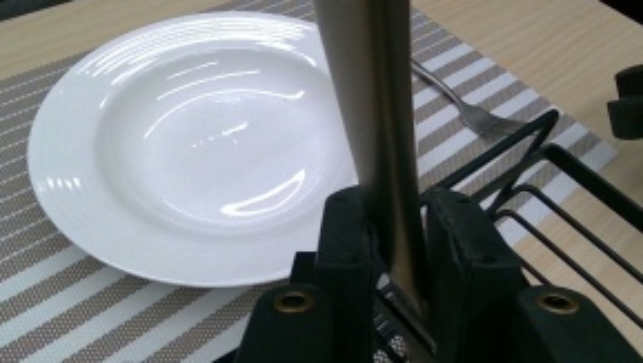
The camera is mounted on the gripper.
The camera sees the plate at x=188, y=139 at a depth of 30.8 centimeters.
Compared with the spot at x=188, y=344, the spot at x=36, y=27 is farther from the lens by 14.8 centimeters.
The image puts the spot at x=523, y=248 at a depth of 27.7 centimeters.
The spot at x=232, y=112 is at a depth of 32.3 centimeters.
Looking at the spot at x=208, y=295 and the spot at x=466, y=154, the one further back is the spot at x=466, y=154.
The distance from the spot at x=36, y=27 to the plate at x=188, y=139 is 17.4 centimeters.
